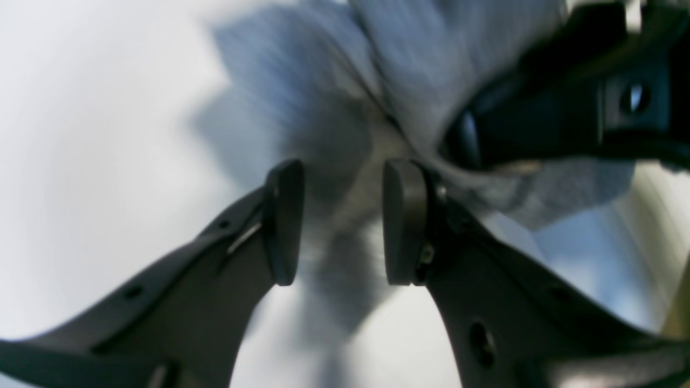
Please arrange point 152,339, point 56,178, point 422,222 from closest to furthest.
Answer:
point 152,339, point 422,222, point 56,178

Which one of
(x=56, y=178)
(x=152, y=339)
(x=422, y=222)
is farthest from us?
(x=56, y=178)

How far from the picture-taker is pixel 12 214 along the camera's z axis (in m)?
0.11

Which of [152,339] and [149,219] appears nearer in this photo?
[152,339]

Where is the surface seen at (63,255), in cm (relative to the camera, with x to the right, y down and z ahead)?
(-10.9, 2.2, 10.9)

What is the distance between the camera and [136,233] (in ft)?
0.38

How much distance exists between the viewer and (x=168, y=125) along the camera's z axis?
13.2cm

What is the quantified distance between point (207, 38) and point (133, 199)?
8.6 centimetres

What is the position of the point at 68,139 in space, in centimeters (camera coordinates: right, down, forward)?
(-11.9, -2.4, 12.1)

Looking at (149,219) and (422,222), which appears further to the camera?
(149,219)

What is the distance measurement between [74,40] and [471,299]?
19.4cm

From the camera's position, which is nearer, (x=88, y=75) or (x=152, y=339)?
(x=152, y=339)

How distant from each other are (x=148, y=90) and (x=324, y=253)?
110 mm

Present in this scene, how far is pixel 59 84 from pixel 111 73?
0.02 meters

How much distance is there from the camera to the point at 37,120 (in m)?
0.12

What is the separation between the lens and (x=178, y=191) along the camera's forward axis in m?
0.12

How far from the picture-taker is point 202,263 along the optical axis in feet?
0.22

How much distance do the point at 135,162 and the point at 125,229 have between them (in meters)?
0.03

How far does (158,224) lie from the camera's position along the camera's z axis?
0.392 feet

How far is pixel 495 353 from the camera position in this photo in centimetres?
6.5

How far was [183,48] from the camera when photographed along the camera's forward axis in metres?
0.14

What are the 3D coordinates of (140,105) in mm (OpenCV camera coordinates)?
(-95, -41, 131)

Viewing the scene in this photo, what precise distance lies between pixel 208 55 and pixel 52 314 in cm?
12.5
